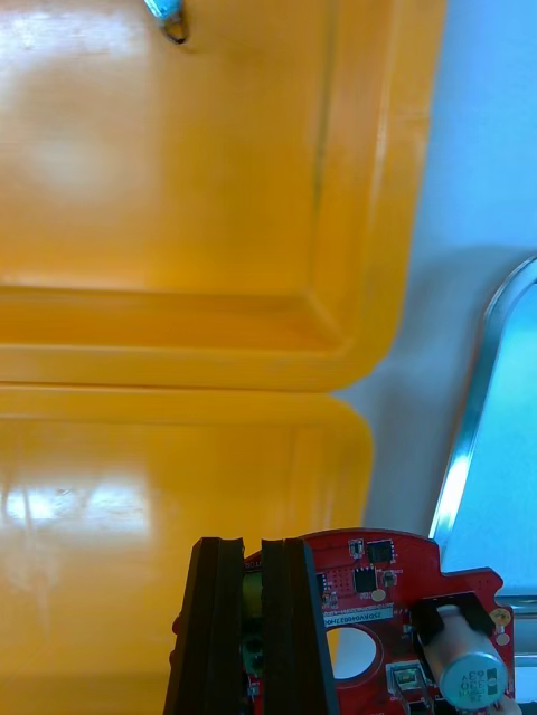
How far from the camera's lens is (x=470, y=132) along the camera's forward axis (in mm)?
198

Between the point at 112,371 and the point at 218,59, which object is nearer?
the point at 112,371

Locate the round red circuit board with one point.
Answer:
(380,609)

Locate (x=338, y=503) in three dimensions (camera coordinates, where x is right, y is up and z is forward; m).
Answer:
(0.033, -0.065, 0.182)

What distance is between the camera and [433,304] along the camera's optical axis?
224 millimetres

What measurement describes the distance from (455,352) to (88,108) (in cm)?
21.1

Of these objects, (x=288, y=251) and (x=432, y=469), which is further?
(x=432, y=469)

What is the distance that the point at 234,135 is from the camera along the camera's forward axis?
192 millimetres

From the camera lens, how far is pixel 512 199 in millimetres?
208

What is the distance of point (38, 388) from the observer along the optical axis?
0.517 ft

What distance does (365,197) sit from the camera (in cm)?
14.8

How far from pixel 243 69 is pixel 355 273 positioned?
0.104 m

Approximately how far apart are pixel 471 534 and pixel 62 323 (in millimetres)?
263

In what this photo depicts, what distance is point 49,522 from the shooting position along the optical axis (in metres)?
0.252

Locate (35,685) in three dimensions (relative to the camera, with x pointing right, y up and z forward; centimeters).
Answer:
(-15.0, -22.9, 29.4)

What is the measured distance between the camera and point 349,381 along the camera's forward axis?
16.3cm

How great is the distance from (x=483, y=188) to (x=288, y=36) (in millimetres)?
112

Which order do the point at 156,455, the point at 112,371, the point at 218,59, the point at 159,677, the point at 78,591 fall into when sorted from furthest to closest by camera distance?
the point at 159,677 > the point at 78,591 > the point at 156,455 > the point at 218,59 > the point at 112,371
